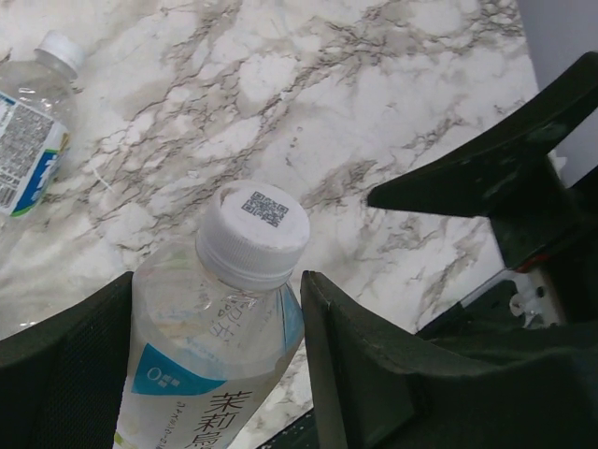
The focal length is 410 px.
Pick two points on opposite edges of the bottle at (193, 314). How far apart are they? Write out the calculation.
Actual size ≈ 5.4 cm
Opposite edges: (133, 308), (303, 327)
Apparent size = √((303 − 133)² + (327 − 308)²) = 171 px
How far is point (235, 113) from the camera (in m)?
0.385
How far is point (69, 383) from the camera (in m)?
0.084
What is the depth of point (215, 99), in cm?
37.7
